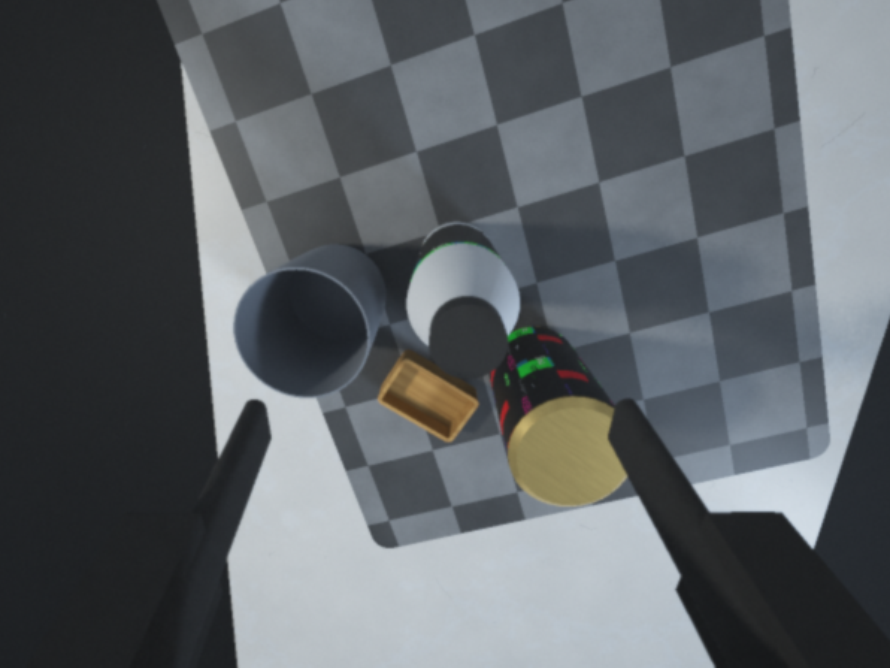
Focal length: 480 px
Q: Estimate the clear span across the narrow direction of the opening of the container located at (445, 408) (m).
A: 0.04 meters
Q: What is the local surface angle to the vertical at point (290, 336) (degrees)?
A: 2°
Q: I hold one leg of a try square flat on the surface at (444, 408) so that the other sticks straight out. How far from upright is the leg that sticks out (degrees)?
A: 0°
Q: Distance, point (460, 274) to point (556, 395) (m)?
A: 0.09 meters
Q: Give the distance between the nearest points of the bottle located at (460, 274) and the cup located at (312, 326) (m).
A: 0.03 meters
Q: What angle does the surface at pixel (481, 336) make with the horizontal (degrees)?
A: 0°
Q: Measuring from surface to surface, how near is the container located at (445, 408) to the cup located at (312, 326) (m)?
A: 0.03 meters
